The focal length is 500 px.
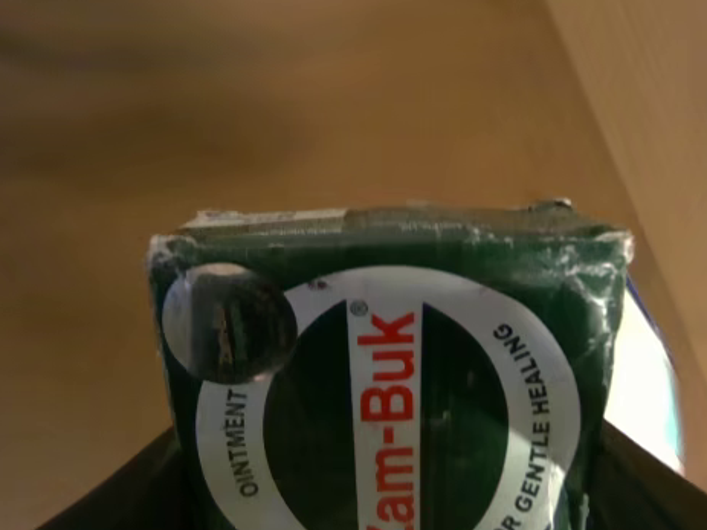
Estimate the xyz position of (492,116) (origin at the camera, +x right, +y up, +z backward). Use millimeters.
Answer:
(95, 101, -332)

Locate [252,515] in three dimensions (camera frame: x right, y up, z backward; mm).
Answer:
(-15, -36, -73)

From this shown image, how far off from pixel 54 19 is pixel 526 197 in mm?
279

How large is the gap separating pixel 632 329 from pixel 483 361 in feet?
0.92

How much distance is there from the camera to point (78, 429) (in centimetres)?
18.3

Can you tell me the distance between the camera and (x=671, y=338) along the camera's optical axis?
1.342 ft

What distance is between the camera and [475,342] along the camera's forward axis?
0.07m

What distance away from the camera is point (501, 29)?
35.5cm

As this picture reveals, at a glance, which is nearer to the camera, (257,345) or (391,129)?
(257,345)

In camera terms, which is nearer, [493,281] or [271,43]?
[493,281]

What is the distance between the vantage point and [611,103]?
388 millimetres

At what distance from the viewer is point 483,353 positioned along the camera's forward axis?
0.218ft

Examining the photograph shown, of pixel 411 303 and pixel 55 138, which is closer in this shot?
pixel 411 303

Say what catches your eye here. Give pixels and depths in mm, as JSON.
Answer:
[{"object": "dark green cardboard box", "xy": [382, 390], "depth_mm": 68}]

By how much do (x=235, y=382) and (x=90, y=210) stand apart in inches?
6.35

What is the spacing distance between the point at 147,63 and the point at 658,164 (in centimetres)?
37.3

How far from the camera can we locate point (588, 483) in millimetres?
77

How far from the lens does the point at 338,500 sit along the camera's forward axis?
7.2 cm
